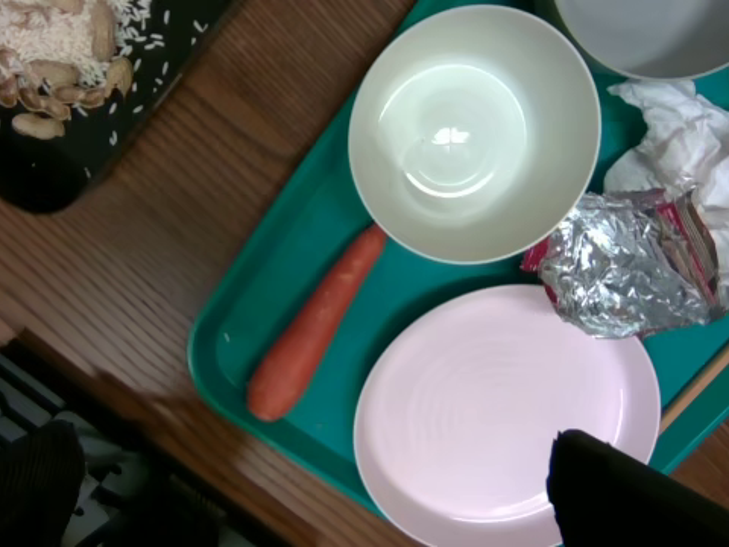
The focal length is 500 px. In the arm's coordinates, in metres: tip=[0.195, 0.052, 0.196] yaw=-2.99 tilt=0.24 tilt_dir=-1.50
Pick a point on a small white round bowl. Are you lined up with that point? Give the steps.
Small white round bowl: at (476, 128)
Where the gripper would land: (309, 256)
Error right in the image ≈ 0.091 m
Error up in the image ≈ 0.074 m
Image right, in the arm's axes = (cos(yaw), sin(yaw)) = (cos(-2.99), sin(-2.99)) = (-0.989, -0.151)
Image up, in the arm's axes = (-sin(yaw), cos(yaw)) = (0.151, -0.989)
Move = error right × image right + error up × image up = 0.091 × (-0.989, -0.151) + 0.074 × (0.151, -0.989) = (-0.079, -0.087) m
Goal = tip + move = (0.195, 0.052) + (-0.079, -0.087) = (0.116, -0.035) m
Distance to move = √((-0.079)² + (-0.087)²) = 0.118 m
Lined up (within 0.02 m)? 0.118 ≥ 0.02, so no
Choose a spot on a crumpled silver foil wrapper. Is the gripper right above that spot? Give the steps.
Crumpled silver foil wrapper: at (620, 265)
Where the gripper would land: (309, 256)
Error right in the image ≈ 0.159 m
Error up in the image ≈ 0.005 m
Image right, in the arm's axes = (cos(yaw), sin(yaw)) = (cos(-2.99), sin(-2.99)) = (-0.989, -0.151)
Image up, in the arm's axes = (-sin(yaw), cos(yaw)) = (0.151, -0.989)
Move = error right × image right + error up × image up = 0.159 × (-0.989, -0.151) + 0.005 × (0.151, -0.989) = (-0.156, -0.029) m
Goal = tip + move = (0.195, 0.052) + (-0.156, -0.029) = (0.039, 0.023) m
Distance to move = √((-0.156)² + (-0.029)²) = 0.159 m
Lined up (within 0.02 m)? 0.159 ≥ 0.02, so no
